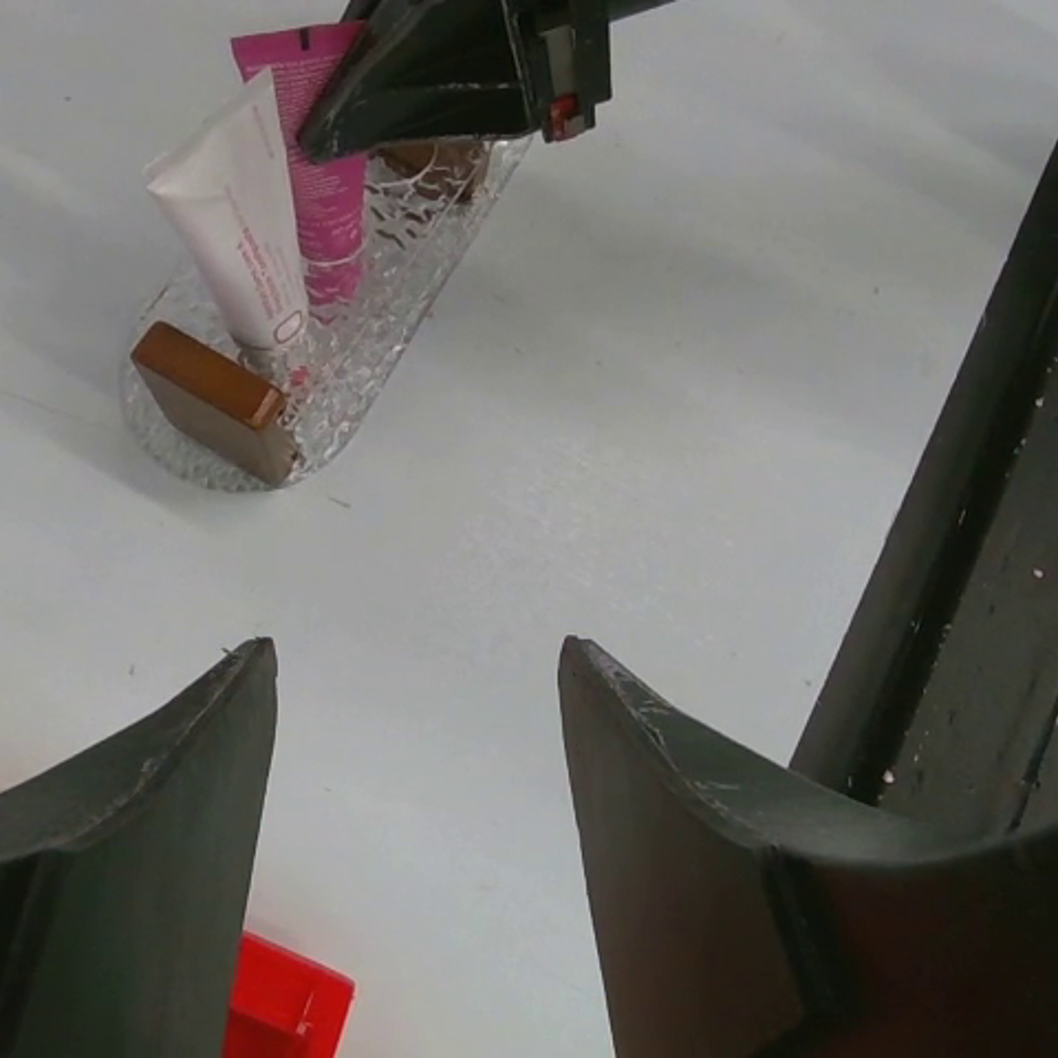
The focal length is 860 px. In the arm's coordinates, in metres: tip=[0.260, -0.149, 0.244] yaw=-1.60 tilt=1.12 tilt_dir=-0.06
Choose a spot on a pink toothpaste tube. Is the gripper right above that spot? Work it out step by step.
Pink toothpaste tube: at (303, 56)
Spot straight below the gripper: (392, 703)
Error right in the image ≈ -0.033 m
Error up in the image ≈ 0.195 m
Image right, in the arm's axes = (cos(yaw), sin(yaw)) = (cos(-1.60), sin(-1.60)) = (-0.029, -1.000)
Image up, in the arm's axes = (-sin(yaw), cos(yaw)) = (1.000, -0.029)
Move = error right × image right + error up × image up = -0.033 × (-0.029, -1.000) + 0.195 × (1.000, -0.029) = (0.196, 0.027) m
Target = tip + move = (0.260, -0.149) + (0.196, 0.027) = (0.456, -0.122) m
Length of the move = √(0.196² + 0.027²) = 0.198 m
Lined up (within 0.02 m)? 0.198 ≥ 0.02, so no
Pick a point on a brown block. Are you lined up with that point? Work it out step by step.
Brown block: at (214, 402)
Spot straight below the gripper: (392, 703)
Error right in the image ≈ -0.070 m
Error up in the image ≈ 0.109 m
Image right, in the arm's axes = (cos(yaw), sin(yaw)) = (cos(-1.60), sin(-1.60)) = (-0.029, -1.000)
Image up, in the arm's axes = (-sin(yaw), cos(yaw)) = (1.000, -0.029)
Move = error right × image right + error up × image up = -0.070 × (-0.029, -1.000) + 0.109 × (1.000, -0.029) = (0.111, 0.067) m
Target = tip + move = (0.260, -0.149) + (0.111, 0.067) = (0.371, -0.082) m
Length of the move = √(0.111² + 0.067²) = 0.130 m
Lined up (within 0.02 m)? 0.130 ≥ 0.02, so no
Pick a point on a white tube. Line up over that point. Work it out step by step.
White tube: at (221, 188)
Spot straight below the gripper: (392, 703)
Error right in the image ≈ -0.056 m
Error up in the image ≈ 0.146 m
Image right, in the arm's axes = (cos(yaw), sin(yaw)) = (cos(-1.60), sin(-1.60)) = (-0.029, -1.000)
Image up, in the arm's axes = (-sin(yaw), cos(yaw)) = (1.000, -0.029)
Move = error right × image right + error up × image up = -0.056 × (-0.029, -1.000) + 0.146 × (1.000, -0.029) = (0.148, 0.052) m
Target = tip + move = (0.260, -0.149) + (0.148, 0.052) = (0.408, -0.097) m
Length of the move = √(0.148² + 0.052²) = 0.157 m
Lined up before moving (within 0.02 m)? 0.157 ≥ 0.02, so no
